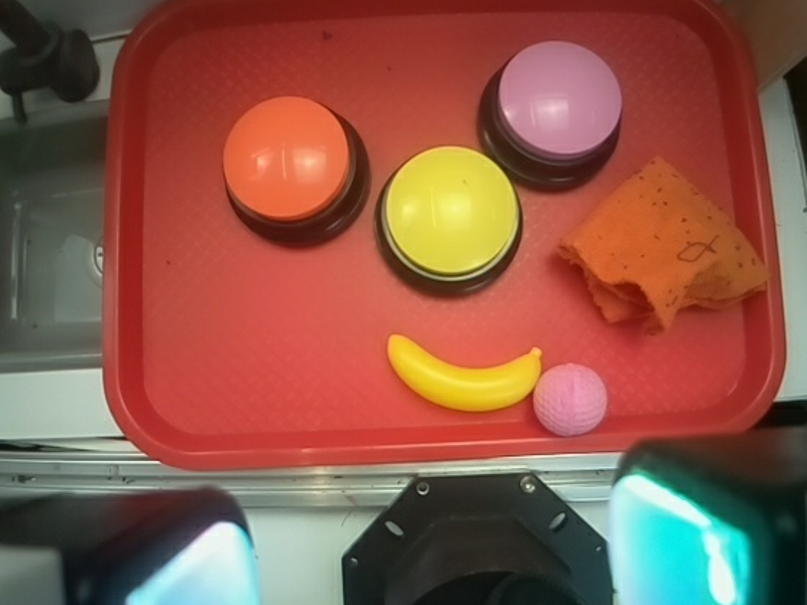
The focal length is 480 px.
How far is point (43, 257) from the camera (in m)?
0.285
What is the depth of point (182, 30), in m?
0.293
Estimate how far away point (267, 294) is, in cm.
28.6
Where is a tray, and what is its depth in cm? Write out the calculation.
Pixel: (173, 412)
Endpoints: (105, 231), (773, 231)
Apparent size = 773 - 105 = 668 px
True size ≈ 41.1 cm
Distance from the camera = focal length × true size / apparent size = 480 × 41.1 / 668 = 29.5 cm
